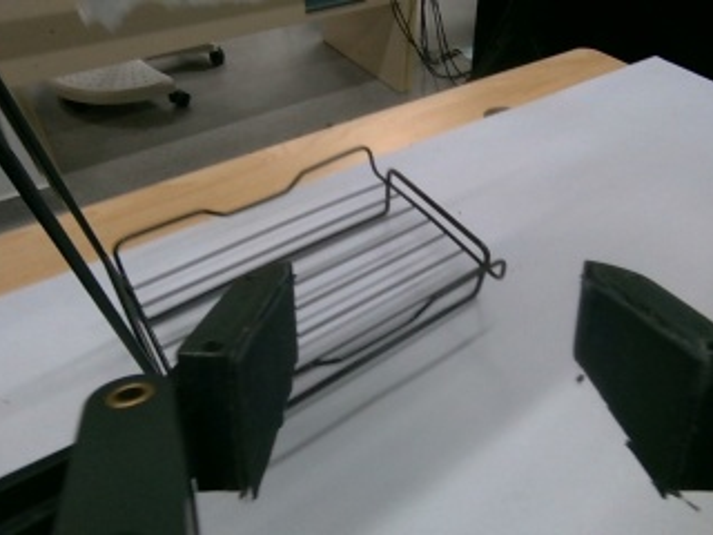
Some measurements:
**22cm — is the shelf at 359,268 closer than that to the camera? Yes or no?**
no

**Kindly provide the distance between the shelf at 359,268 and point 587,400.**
17.3cm

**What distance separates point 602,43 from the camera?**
129.1cm

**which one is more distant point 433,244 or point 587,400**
point 433,244

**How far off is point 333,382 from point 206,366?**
22.7cm

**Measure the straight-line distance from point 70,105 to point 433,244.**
178.2cm

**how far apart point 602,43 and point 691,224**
115.2cm

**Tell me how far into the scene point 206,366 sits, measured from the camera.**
7.0cm

